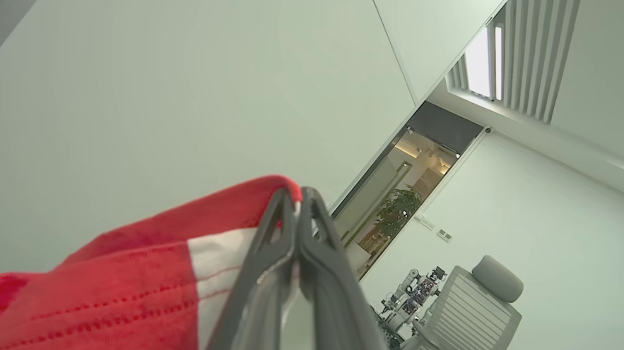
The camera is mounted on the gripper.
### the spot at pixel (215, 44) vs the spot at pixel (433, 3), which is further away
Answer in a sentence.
In terms of distance to the camera, between the spot at pixel (215, 44) and the spot at pixel (433, 3) the larger belongs to the spot at pixel (433, 3).

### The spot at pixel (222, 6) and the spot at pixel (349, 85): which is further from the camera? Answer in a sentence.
Comparing the spot at pixel (349, 85) and the spot at pixel (222, 6), the more distant object is the spot at pixel (349, 85).

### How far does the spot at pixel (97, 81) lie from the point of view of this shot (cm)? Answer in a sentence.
Relative to the camera, the spot at pixel (97, 81) sits at a depth of 51.3 cm.

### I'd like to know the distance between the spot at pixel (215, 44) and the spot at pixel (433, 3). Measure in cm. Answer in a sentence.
A string stretched from the spot at pixel (215, 44) to the spot at pixel (433, 3) would measure 61.3 cm.

